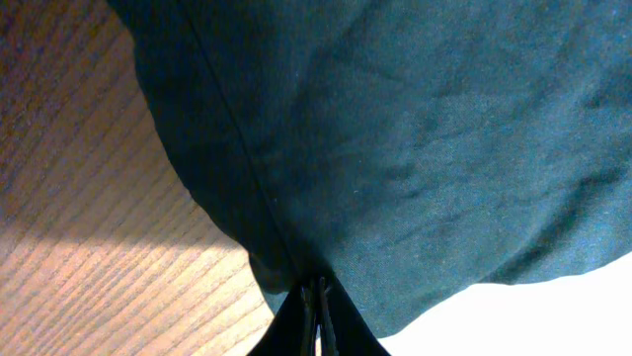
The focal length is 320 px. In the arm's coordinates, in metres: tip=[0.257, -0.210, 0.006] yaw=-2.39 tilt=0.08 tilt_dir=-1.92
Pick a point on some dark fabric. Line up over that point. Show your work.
Dark fabric: pixel (396, 133)
Where the gripper would land: (314, 268)
Gap right in the image ≈ 0.023 m
Gap up in the image ≈ 0.044 m
Image right, in the arm's axes = (cos(yaw), sin(yaw)) = (cos(-2.39), sin(-2.39)) = (-0.731, -0.683)
Image up, in the arm's axes = (-sin(yaw), cos(yaw)) = (0.683, -0.731)
Move = gap right × image right + gap up × image up = 0.023 × (-0.731, -0.683) + 0.044 × (0.683, -0.731) = (0.013, -0.048) m
New position = tip + move = (0.257, -0.210) + (0.013, -0.048) = (0.270, -0.258) m
Distance to move = √(0.013² + (-0.048)²) = 0.050 m
Lined up before moving (within 0.02 m)? 0.050 ≥ 0.02, so no
